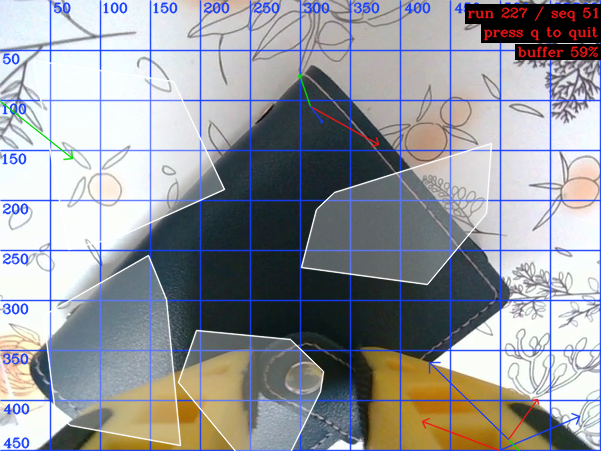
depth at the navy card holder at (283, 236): 8.7cm
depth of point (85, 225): 10.3cm
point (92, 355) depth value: 9.3cm
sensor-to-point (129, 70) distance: 9.5cm
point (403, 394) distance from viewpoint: 6.7cm
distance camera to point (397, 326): 9.2cm
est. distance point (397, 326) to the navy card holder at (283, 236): 3.7cm
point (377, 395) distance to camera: 7.0cm
